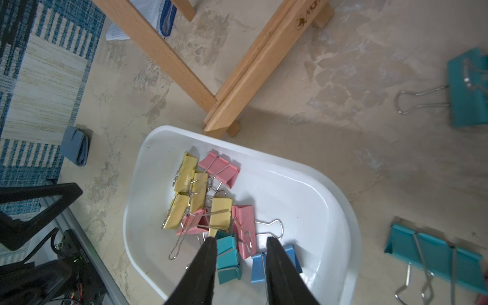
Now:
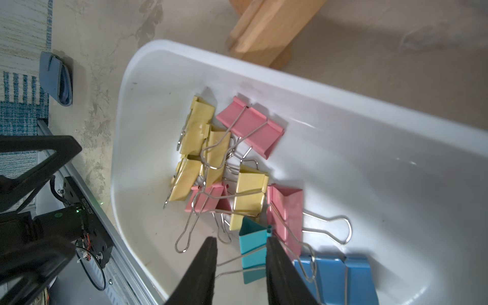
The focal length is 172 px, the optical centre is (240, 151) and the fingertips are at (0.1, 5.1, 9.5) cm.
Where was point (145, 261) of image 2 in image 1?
[145, 271]
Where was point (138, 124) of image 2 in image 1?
[147, 172]
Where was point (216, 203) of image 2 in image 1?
[199, 220]
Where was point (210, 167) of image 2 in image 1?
[194, 194]
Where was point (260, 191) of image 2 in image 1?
[227, 210]
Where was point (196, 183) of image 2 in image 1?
[185, 213]
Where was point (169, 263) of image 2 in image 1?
[164, 274]
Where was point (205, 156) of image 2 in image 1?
[191, 189]
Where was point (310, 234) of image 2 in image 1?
[261, 236]
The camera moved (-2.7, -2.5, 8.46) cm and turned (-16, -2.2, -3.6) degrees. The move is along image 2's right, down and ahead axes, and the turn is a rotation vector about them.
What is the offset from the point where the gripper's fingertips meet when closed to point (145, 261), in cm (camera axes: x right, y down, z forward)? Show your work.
Match in image 1: (145, 271)
Lens distortion: small
With the camera's turn undone = (145, 271) rotated by (16, 2.2, 3.6) degrees = (160, 204)
Parallax in y = 204 − 261 = -57 px
Pixels from centre = 204 − 151 = 53 px
Depth = (focal length × move down − pixels from centre × move ahead) ÷ parallax = (172 × (-2.5) − 53 × 8.46) ÷ (-57) = (-430 − 448.38) ÷ (-57) = -878.38 ÷ (-57) = 15.4 cm
Right of the camera ≈ -8.6 cm
Down from the camera ≈ 9.3 cm
From the fingertips = (right, down, depth) − fingertips = (-8.6, 9.3, 15.4) − (0.1, 5.1, 9.5) = (-8.7, 4.2, 5.9) cm
Between the fingers? no
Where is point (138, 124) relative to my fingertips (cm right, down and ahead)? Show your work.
Match in image 1: (147, 172)
Lens distortion: small
With the camera's turn undone = (147, 172) rotated by (16, 2.2, 3.6) degrees = (155, 118)
Parallax in x = 155 − 138 = 17 px
Pixels from centre = 155 − 240 = -85 px
Depth = (focal length × move right − pixels from centre × move ahead) ÷ parallax = (172 × (-2.7) − (-85) × 8.46) ÷ 17 = (-464.4 − (-719.1)) ÷ 17 = 254.7 ÷ 17 = 15.0 cm
Right of the camera ≈ -9.0 cm
Down from the camera ≈ -2.1 cm
From the fingertips = (right, down, depth) − fingertips = (-9.0, -2.1, 15.0) − (0.1, 5.1, 9.5) = (-9.1, -7.2, 5.5) cm
Between the fingers? no
